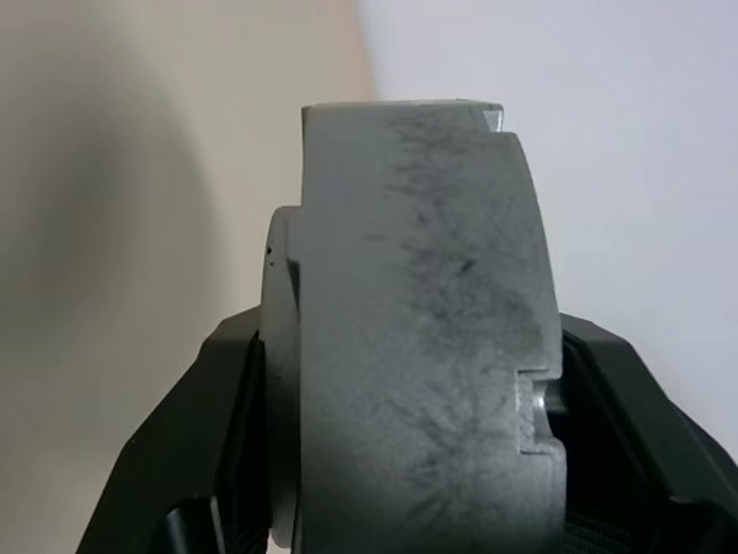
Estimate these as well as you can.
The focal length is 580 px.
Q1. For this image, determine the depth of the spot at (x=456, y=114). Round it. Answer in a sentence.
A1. That's 8 centimetres.

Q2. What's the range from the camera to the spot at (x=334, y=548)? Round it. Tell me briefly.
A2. Around 6 centimetres.

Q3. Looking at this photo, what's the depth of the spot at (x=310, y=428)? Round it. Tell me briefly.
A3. 6 centimetres, roughly.

